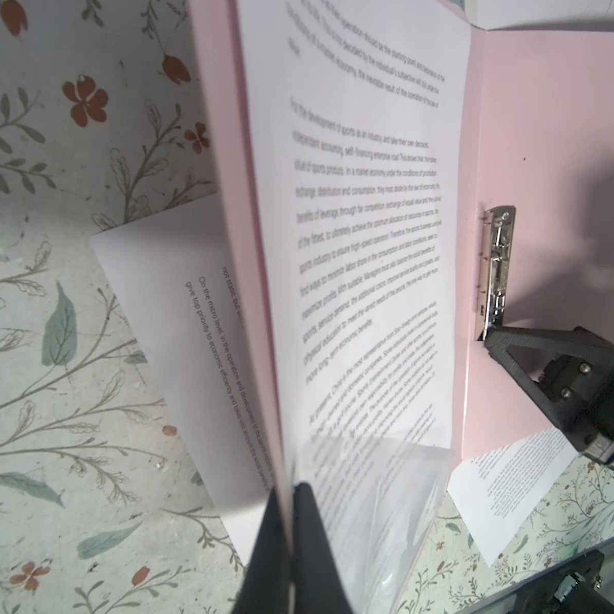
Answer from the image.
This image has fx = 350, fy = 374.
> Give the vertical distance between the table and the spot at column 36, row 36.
Approx. 0.0 cm.
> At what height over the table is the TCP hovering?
Approx. 10.4 cm.
